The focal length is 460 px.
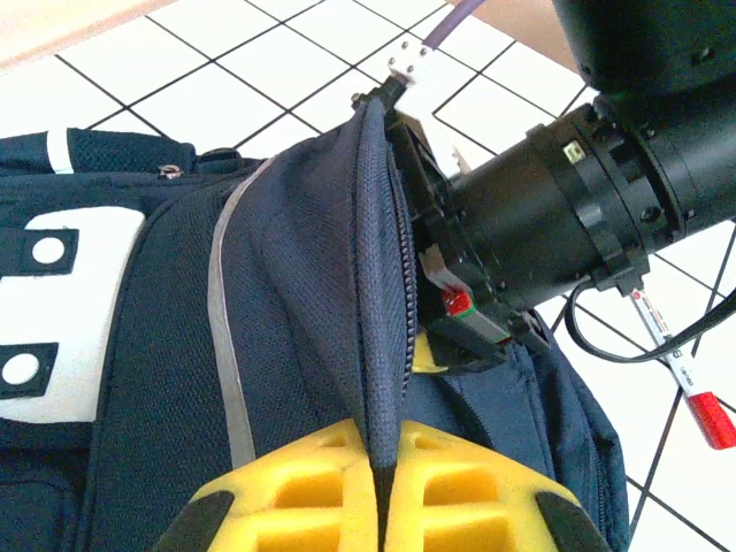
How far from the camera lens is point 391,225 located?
10.1 centimetres

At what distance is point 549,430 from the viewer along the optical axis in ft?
0.83

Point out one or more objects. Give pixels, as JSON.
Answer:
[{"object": "navy backpack", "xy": [288, 321]}]

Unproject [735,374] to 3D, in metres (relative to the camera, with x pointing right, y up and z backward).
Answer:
(0.288, -0.075, -0.351)

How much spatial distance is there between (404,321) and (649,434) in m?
0.31

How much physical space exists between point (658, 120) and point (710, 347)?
317 millimetres

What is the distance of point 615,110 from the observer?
13.5cm

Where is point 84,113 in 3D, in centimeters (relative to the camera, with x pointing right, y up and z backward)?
(-24.3, 14.3, -38.9)

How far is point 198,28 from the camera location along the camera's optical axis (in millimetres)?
470

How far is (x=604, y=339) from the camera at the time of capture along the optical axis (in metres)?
0.35

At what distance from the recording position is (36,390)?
21.4 centimetres

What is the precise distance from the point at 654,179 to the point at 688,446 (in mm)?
274

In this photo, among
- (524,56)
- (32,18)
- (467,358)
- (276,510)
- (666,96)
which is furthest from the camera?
(524,56)

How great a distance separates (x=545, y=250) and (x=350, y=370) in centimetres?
9.2

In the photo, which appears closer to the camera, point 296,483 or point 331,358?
point 296,483

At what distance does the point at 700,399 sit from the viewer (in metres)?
0.33

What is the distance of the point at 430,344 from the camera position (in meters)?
0.19
